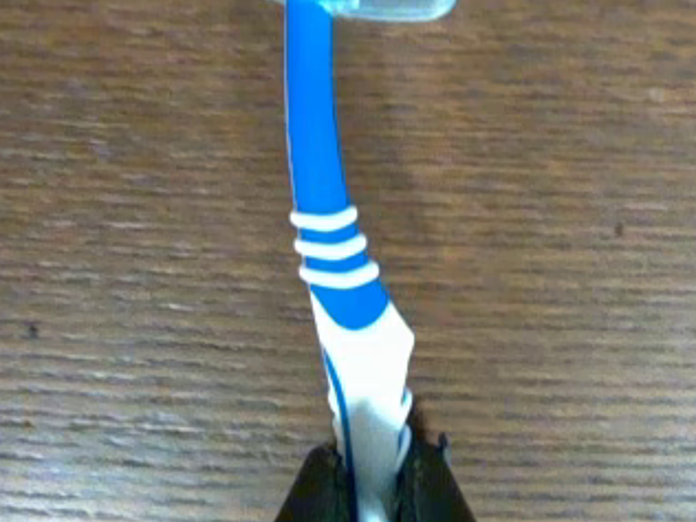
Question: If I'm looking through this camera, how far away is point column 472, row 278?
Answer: ~9.7 centimeters

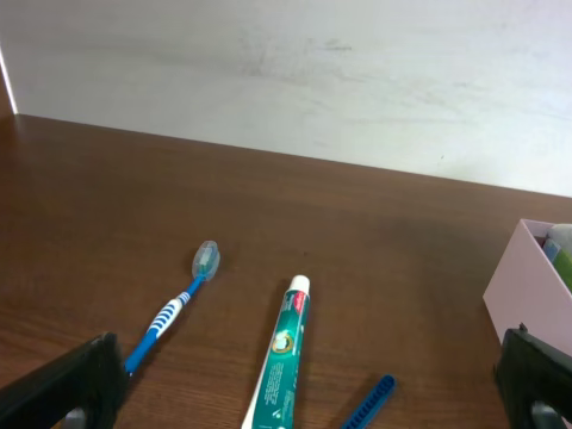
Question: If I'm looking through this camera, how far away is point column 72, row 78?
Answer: ~63.0 centimeters

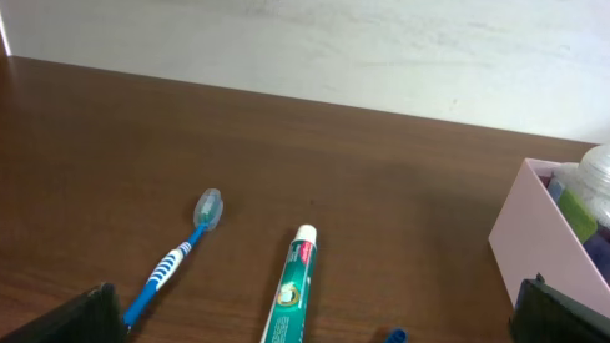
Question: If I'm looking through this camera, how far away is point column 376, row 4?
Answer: ~53.9 centimeters

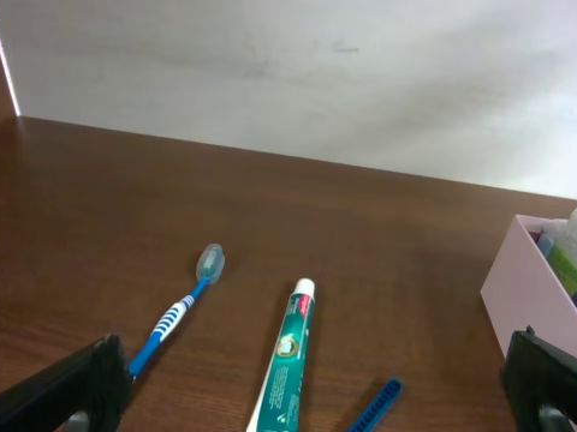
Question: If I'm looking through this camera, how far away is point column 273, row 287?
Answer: ~36.3 centimeters

